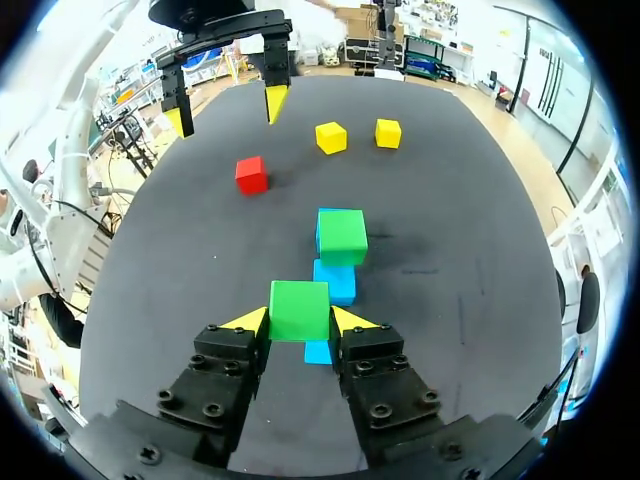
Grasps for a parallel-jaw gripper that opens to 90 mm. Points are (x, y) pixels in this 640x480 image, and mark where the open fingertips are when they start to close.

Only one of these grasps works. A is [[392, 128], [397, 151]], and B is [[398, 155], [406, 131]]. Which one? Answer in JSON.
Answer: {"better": "A", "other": "slips"}

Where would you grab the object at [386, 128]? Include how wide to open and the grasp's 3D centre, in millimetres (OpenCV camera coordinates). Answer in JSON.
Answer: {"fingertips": [[368, 135], [404, 140]], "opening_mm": 54, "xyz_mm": [113, -136, 262]}

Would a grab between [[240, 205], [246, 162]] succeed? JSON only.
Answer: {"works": true}

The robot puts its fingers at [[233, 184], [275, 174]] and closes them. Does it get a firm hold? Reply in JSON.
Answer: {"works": true}

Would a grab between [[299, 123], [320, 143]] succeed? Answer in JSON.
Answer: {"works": false, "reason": "finger_hits_object"}

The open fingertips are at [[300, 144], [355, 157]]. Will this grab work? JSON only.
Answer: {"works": false, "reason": "slips"}

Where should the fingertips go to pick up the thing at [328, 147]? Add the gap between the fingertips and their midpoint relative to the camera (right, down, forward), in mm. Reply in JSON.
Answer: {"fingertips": [[312, 147], [348, 137]], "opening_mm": 53, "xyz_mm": [32, -122, 263]}

